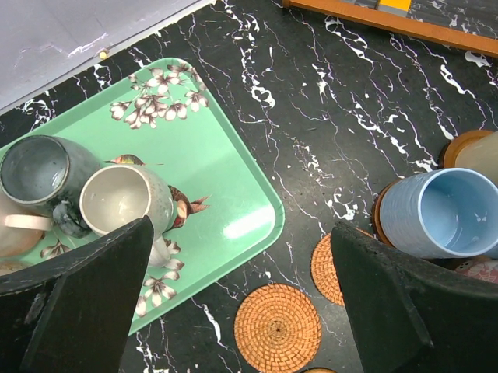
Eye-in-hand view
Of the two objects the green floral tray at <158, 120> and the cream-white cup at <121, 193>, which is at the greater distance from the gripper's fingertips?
the green floral tray
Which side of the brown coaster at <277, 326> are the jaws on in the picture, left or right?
left
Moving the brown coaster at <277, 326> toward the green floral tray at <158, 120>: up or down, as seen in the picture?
up
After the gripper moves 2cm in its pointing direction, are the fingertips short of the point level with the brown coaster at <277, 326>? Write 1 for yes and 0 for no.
1
